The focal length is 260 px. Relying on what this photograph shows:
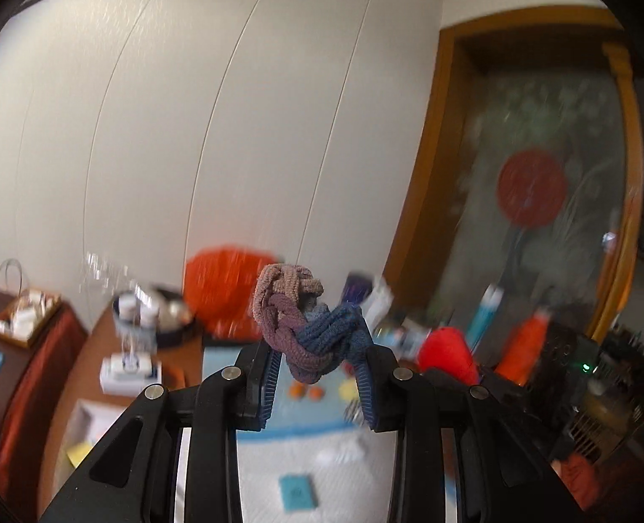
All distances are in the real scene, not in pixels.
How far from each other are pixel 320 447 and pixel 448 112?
3.905ft

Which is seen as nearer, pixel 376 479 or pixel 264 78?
pixel 376 479

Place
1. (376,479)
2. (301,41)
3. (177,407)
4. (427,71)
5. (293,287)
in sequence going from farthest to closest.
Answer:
(427,71), (301,41), (376,479), (293,287), (177,407)

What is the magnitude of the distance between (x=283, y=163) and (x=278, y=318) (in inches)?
30.60

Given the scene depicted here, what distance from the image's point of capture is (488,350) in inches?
30.10

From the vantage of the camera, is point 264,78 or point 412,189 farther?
point 412,189

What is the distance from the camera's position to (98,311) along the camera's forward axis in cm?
67.5

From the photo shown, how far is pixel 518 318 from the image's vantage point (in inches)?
26.89

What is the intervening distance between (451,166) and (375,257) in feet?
1.658

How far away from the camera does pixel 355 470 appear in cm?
39.0

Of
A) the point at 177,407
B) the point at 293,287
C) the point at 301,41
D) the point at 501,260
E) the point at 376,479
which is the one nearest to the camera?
the point at 177,407

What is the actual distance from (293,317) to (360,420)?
54.4 cm

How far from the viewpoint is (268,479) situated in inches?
13.08

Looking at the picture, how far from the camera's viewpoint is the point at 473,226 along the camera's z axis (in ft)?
2.952

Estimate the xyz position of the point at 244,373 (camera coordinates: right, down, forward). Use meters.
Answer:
(-0.025, 0.036, 0.076)

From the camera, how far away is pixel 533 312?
63.2 centimetres

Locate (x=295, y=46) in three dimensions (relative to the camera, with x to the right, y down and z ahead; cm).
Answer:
(-8.2, -72.5, 64.5)

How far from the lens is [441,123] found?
847 mm

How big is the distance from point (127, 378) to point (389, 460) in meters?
0.581

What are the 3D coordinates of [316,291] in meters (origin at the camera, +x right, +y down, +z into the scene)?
(-0.002, 0.013, 0.107)

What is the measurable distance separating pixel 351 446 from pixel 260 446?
0.182 m

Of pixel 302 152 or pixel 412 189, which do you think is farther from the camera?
pixel 412 189

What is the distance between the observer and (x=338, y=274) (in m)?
1.013
